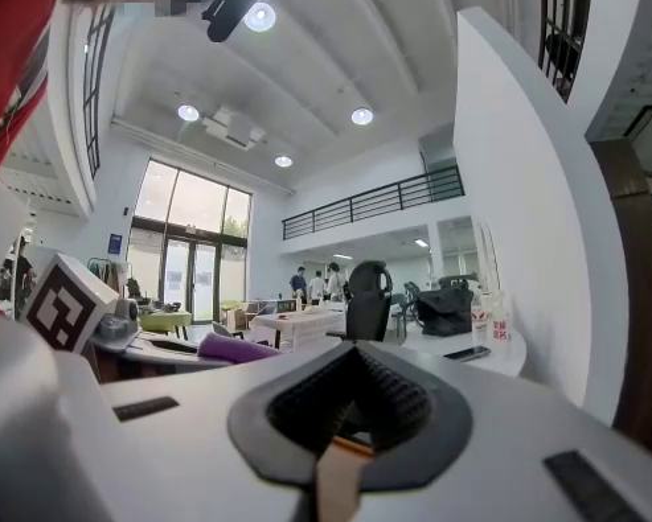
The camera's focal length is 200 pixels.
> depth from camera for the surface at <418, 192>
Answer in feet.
14 feet
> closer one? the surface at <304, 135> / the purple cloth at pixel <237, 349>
The purple cloth at pixel <237, 349>
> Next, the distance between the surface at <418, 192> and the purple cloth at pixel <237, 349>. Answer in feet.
17 feet
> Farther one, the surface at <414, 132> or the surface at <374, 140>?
The surface at <374, 140>
